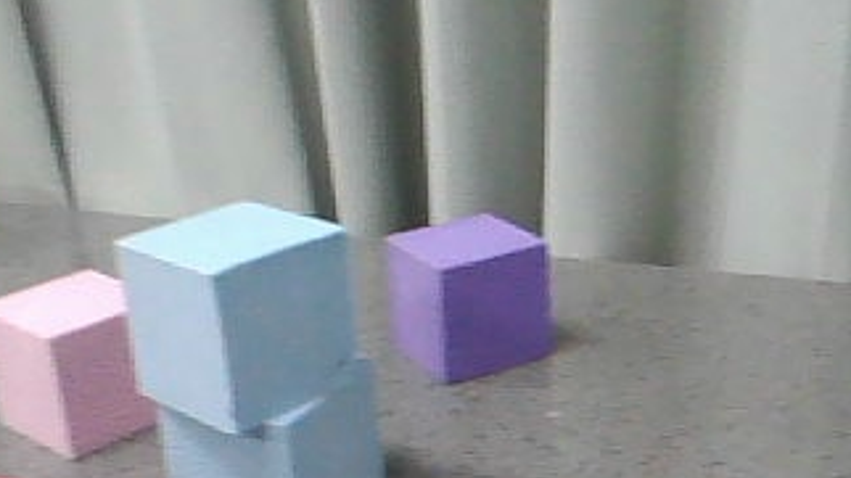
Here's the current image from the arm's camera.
What's the minimum gripper opening that fits around the blue block at pixel (241, 310)?
0.079 m
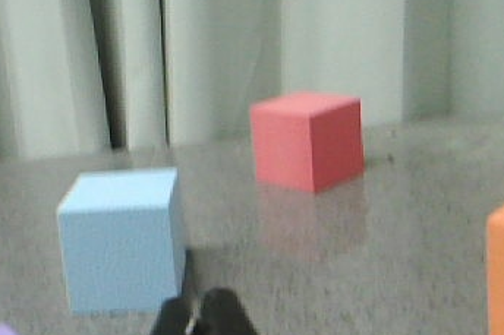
What's the minimum gripper opening that fits around the textured red cube?
0.082 m
